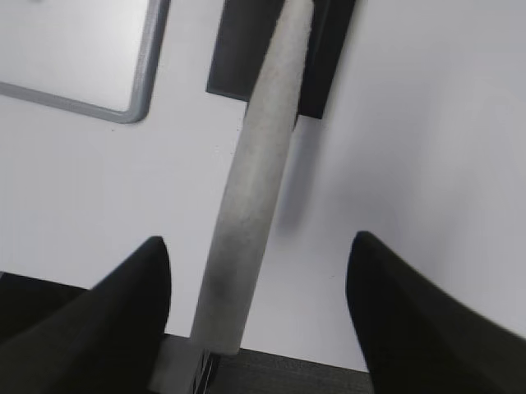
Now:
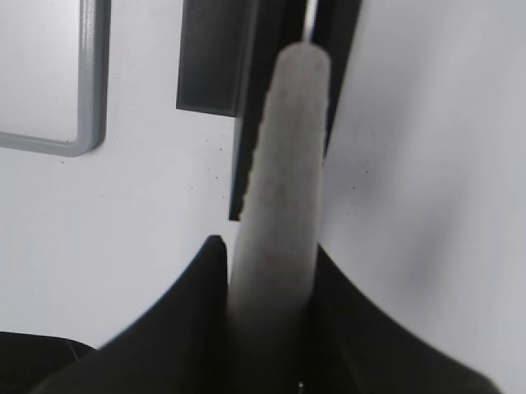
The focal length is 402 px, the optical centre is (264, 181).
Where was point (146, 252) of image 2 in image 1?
[169, 213]
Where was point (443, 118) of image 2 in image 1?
[414, 114]
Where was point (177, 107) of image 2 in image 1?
[207, 90]
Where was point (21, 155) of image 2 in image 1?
[82, 122]
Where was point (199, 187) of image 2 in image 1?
[217, 159]
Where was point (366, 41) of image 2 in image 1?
[354, 50]
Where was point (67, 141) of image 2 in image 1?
[120, 111]
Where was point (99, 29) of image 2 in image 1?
[156, 28]
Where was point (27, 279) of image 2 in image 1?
[69, 230]
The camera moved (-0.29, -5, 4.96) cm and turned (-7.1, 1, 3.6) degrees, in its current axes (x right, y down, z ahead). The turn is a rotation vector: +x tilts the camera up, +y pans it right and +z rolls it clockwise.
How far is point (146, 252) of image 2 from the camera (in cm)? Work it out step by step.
Same point in image 1: (169, 213)
Lens distortion: small
Without the rotation = (169, 213) rotated by (7.1, -1, -3.6) degrees = (163, 169)
Disparity in y = 169 - 252 = -83 px
Pixels from centre = 169 - 181 = -12 px
Depth = (focal length × move down - pixels from centre × move ahead) / disparity = (402 × (-5) - (-12) × 4.96) / (-83) = (-2010 - (-59.52)) / (-83) = -1950.48 / (-83) = 23.5 cm
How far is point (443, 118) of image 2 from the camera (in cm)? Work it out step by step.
Same point in image 1: (414, 114)
Lens distortion: small
Without the rotation = (414, 114) rotated by (7.1, -1, -3.6) degrees = (404, 53)
Disparity in y = 53 - 118 = -65 px
Pixels from centre = 53 - 181 = -128 px
Depth = (focal length × move down - pixels from centre × move ahead) / disparity = (402 × (-5) - (-128) × 4.96) / (-65) = (-2010 - (-634.88)) / (-65) = -1375.12 / (-65) = 21.2 cm
